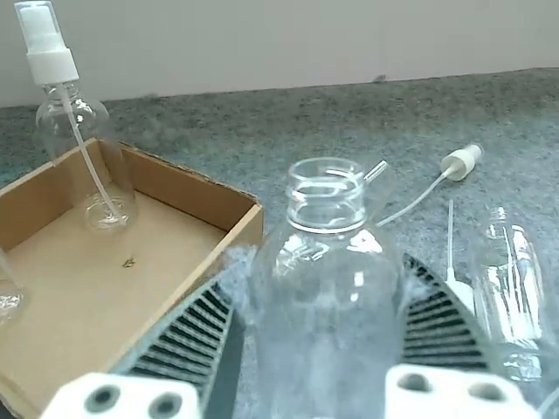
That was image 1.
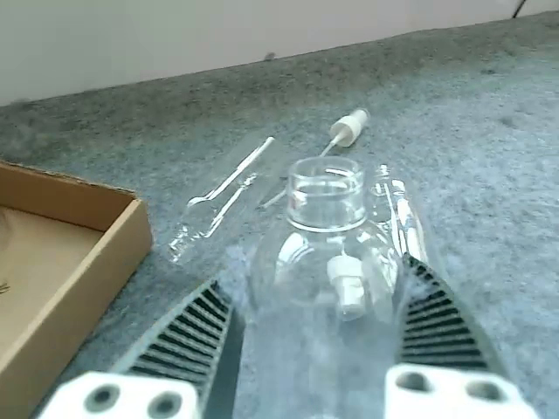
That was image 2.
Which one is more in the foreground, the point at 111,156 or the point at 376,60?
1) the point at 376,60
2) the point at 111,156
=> 2)
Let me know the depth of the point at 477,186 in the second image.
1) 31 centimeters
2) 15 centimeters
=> 1)
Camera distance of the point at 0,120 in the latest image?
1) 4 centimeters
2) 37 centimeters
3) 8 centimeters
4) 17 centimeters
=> 2)
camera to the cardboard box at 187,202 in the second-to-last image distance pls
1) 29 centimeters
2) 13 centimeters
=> 1)
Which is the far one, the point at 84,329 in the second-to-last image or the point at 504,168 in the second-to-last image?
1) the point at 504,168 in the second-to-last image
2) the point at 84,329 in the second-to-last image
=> 1)
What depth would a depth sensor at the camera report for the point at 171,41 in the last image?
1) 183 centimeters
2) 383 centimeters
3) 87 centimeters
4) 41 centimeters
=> 4)
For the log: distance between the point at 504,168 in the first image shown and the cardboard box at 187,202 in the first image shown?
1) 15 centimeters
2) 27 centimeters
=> 2)
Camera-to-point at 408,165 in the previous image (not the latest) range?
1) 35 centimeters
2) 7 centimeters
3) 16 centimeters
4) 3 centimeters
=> 1)
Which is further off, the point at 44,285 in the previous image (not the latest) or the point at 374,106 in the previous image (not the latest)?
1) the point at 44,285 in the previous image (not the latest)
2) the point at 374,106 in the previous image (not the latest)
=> 2)
